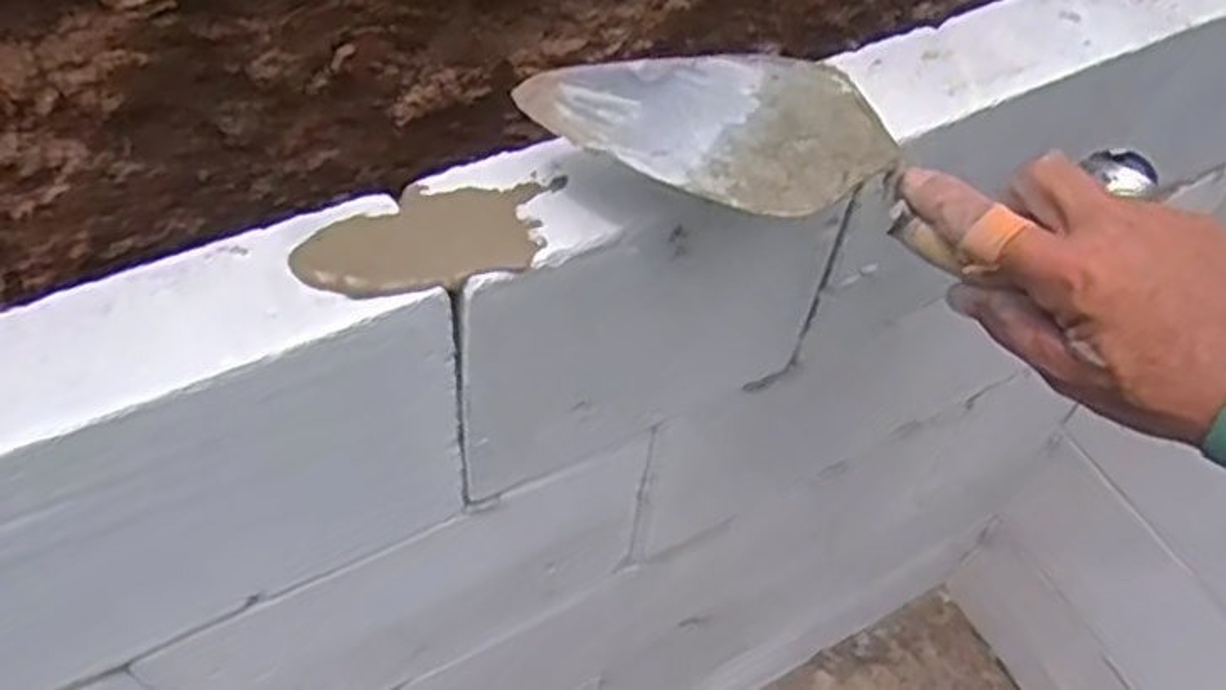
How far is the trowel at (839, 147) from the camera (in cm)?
46.7
